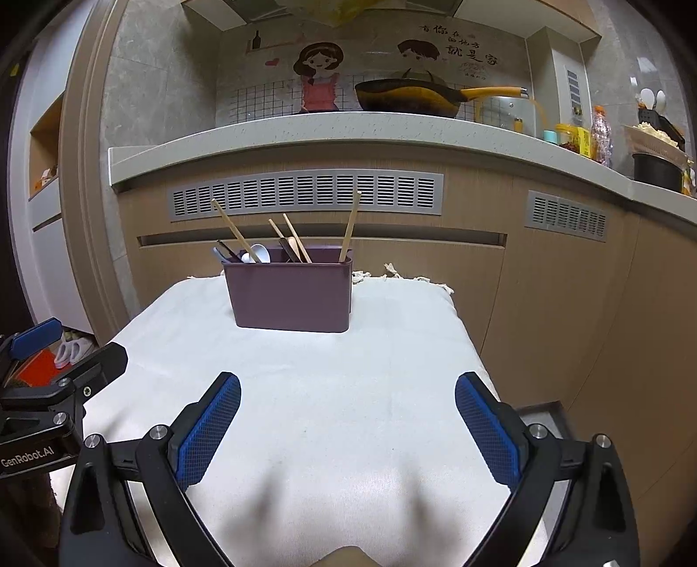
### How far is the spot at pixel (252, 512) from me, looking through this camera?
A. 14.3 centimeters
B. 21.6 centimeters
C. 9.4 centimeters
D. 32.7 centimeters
A

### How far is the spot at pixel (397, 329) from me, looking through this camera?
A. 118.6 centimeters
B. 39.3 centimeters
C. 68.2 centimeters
B

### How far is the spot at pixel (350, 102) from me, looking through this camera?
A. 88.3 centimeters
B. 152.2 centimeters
A

